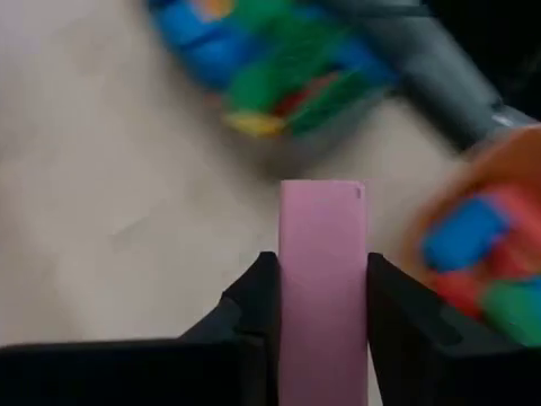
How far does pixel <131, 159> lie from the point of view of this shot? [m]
About 0.279m from the camera.
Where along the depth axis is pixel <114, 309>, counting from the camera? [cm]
It's 24.3cm away.
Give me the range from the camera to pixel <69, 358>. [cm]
Close to 3.5cm.
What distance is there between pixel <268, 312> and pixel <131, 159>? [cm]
24.1cm
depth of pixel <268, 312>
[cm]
Looks like 6.8cm.
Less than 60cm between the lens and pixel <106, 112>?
yes
